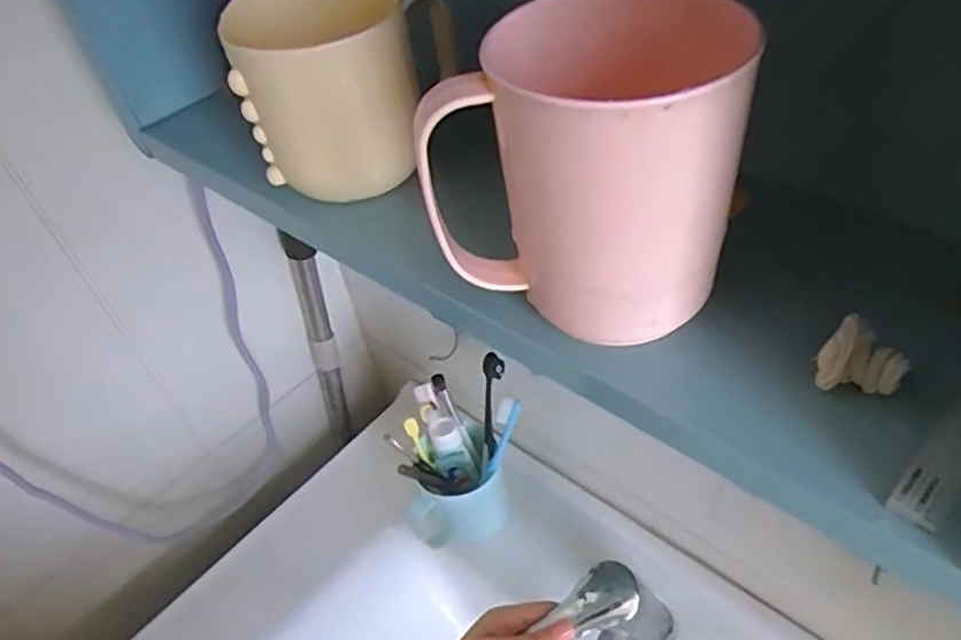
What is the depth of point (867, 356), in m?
0.209
